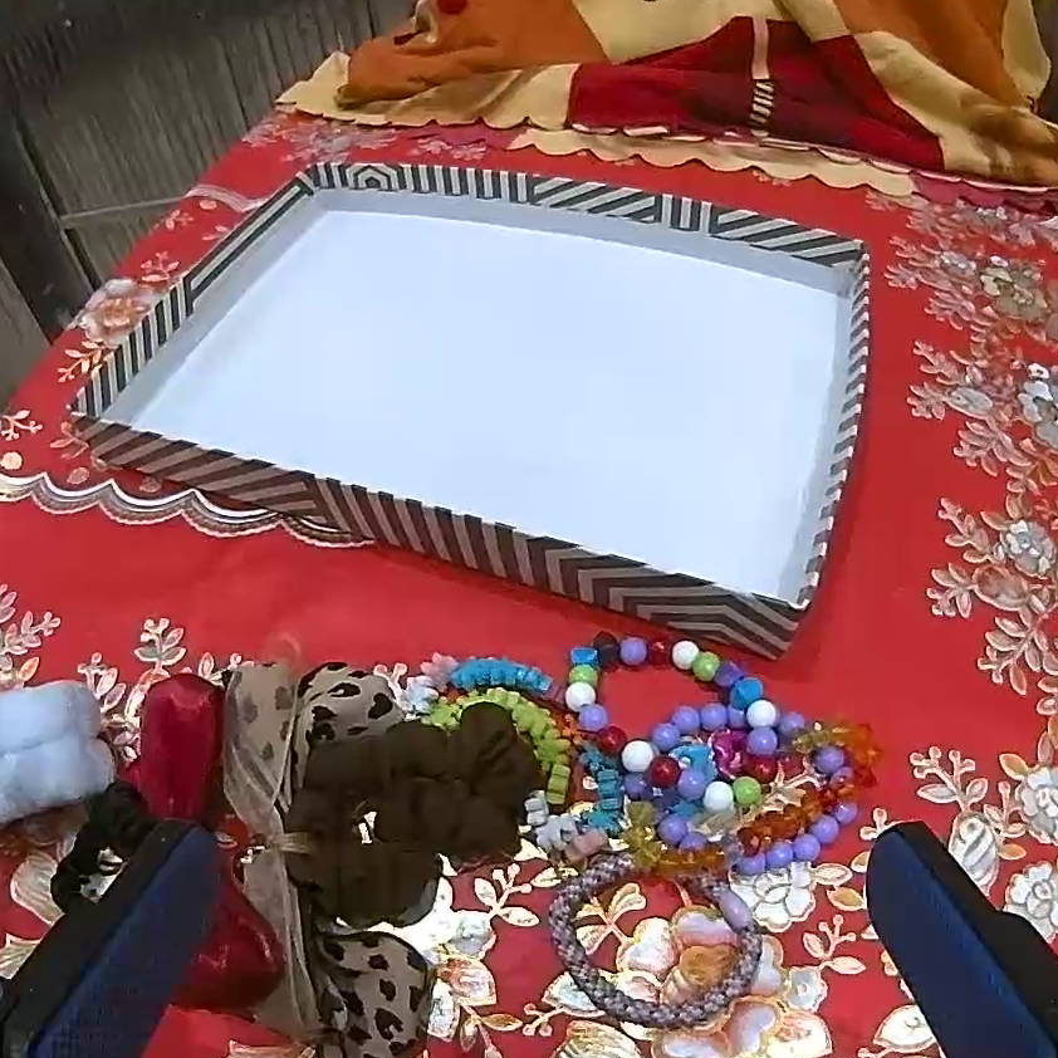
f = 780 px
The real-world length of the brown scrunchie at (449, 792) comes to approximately 7.7 centimeters.
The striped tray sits 24.5 centimeters from the camera.
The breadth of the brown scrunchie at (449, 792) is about 5.1 centimeters.
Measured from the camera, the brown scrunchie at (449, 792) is 22.2 centimeters away.
